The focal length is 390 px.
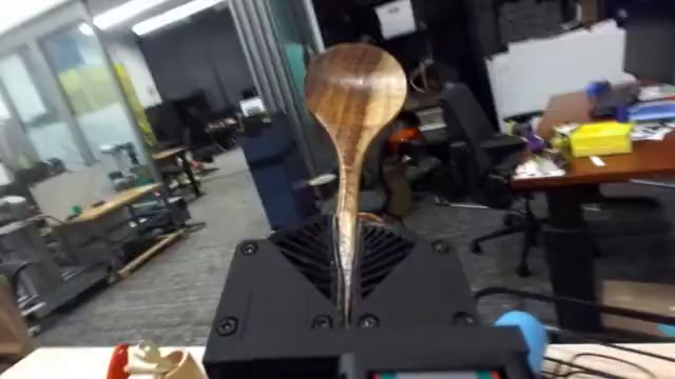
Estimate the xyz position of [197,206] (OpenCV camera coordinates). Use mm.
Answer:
(-2187, 349, 5825)

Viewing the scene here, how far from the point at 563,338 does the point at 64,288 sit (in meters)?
3.811

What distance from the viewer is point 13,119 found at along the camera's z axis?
4.588 meters

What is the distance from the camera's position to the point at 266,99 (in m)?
4.249

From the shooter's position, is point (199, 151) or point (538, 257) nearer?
point (538, 257)

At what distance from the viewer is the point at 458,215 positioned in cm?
337.1

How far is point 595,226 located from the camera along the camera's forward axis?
2.555 metres

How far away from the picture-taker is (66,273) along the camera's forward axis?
11.689ft

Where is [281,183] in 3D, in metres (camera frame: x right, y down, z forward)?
(-0.584, -0.001, 3.660)

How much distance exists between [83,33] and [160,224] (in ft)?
7.482

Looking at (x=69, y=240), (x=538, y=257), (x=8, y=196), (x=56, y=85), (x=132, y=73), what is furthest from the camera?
(x=132, y=73)

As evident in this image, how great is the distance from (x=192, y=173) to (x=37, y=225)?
2.792 metres

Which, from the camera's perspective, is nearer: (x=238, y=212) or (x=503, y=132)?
(x=503, y=132)

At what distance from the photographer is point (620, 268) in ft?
6.937

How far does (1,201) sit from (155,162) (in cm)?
162.2

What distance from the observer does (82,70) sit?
4385 millimetres

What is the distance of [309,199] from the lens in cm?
420.7

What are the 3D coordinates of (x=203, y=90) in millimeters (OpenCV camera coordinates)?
(-2121, -1430, 5862)

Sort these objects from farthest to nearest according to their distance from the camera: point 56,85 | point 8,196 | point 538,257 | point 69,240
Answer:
1. point 56,85
2. point 69,240
3. point 8,196
4. point 538,257

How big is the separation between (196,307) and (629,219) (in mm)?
3076

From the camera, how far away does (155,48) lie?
5792mm

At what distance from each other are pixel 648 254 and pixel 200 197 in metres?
5.774

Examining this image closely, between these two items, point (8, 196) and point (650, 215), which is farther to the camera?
point (8, 196)
